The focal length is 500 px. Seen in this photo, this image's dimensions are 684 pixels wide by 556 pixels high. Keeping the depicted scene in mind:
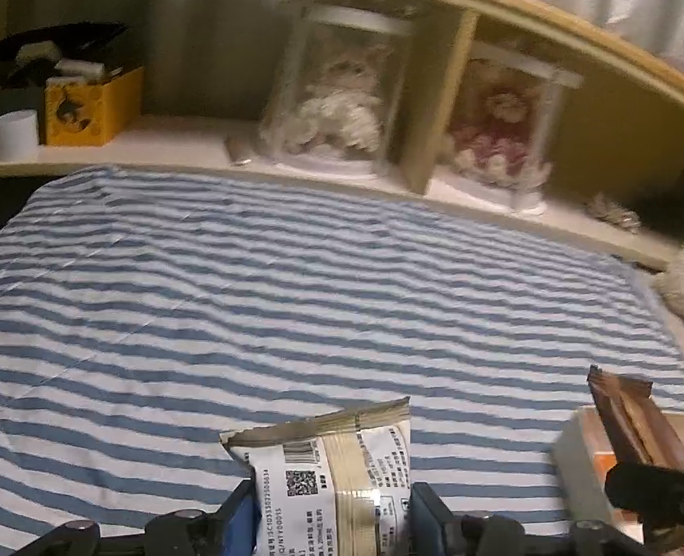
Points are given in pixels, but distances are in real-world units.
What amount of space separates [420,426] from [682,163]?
3.098 ft

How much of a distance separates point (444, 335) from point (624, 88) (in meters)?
0.73

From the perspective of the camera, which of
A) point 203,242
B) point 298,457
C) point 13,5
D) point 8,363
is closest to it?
point 298,457

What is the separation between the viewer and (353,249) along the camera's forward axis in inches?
20.17

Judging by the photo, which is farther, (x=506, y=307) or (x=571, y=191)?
(x=571, y=191)

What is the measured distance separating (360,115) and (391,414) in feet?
1.75

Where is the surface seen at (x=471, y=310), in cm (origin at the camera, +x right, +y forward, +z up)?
(12.6, 47.9, -3.0)

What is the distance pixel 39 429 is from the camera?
25.8 centimetres

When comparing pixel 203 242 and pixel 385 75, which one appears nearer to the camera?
pixel 203 242

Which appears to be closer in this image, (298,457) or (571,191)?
(298,457)

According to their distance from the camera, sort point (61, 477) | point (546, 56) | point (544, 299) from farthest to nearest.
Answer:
point (546, 56)
point (544, 299)
point (61, 477)

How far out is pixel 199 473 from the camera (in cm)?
27.4

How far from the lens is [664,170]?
897 millimetres

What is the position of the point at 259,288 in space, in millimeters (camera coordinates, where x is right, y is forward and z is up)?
(-71, 429, -8)

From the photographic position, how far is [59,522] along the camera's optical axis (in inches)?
8.56

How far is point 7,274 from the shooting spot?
369 millimetres

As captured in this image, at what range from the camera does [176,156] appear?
622mm

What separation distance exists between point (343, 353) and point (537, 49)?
495mm

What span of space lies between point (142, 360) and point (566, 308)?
436mm

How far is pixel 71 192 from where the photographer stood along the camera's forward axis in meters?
0.51

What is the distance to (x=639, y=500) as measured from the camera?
0.440 ft

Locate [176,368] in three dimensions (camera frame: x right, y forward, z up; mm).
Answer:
(-115, 332, -60)

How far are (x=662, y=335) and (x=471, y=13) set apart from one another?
0.45m
